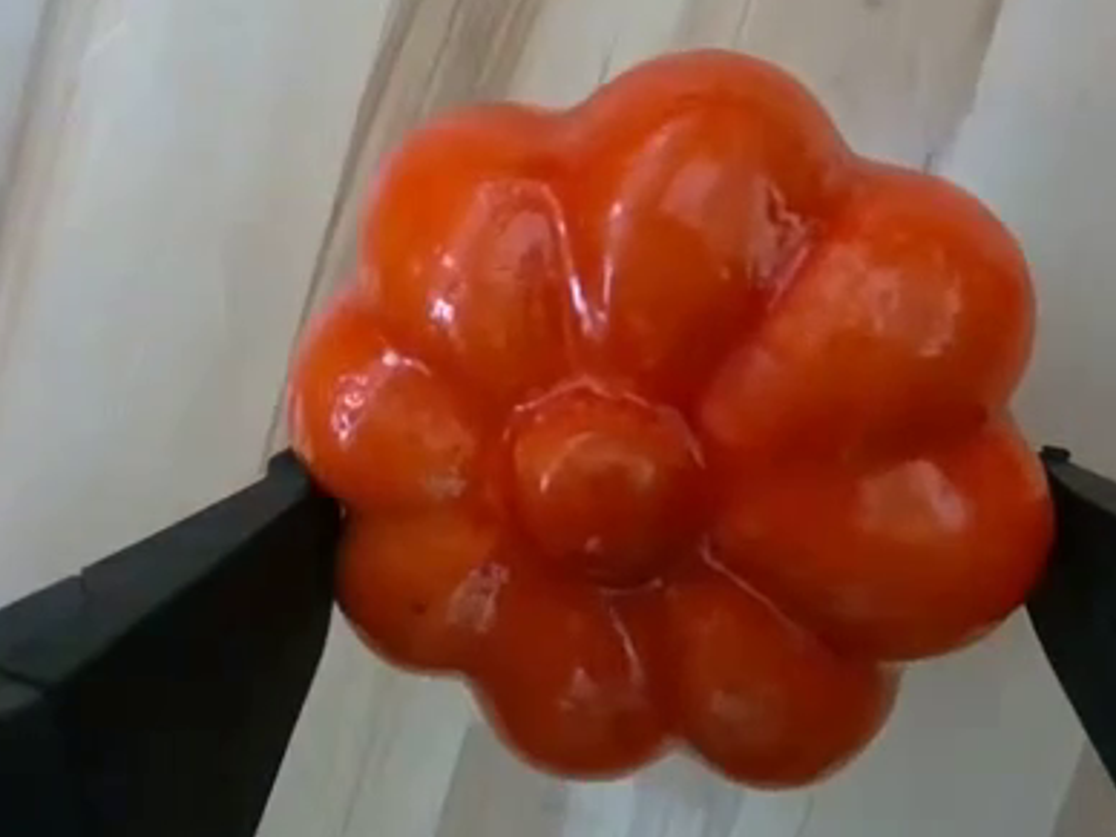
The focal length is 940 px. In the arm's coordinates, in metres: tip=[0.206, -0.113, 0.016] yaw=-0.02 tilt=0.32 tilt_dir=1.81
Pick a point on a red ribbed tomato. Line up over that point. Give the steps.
Red ribbed tomato: at (671, 409)
Where the gripper would land: (681, 497)
Offset right in the image: about -0.001 m
Offset up in the image: about 0.013 m
Image right, in the arm's axes = (cos(yaw), sin(yaw)) = (cos(-0.02), sin(-0.02)) = (1.000, -0.020)
Image up, in the arm's axes = (-sin(yaw), cos(yaw)) = (0.020, 1.000)
Move = offset right * image right + offset up * image up = -0.001 * (1.000, -0.020) + 0.013 * (0.020, 1.000) = (-0.001, 0.013) m
New position = tip + move = (0.206, -0.113) + (-0.001, 0.013) = (0.205, -0.100) m
Length of the move = sqrt((-0.001)^2 + 0.013^2) = 0.013 m
Lined up before the move (within 0.02 m)? 0.013 < 0.02, so yes
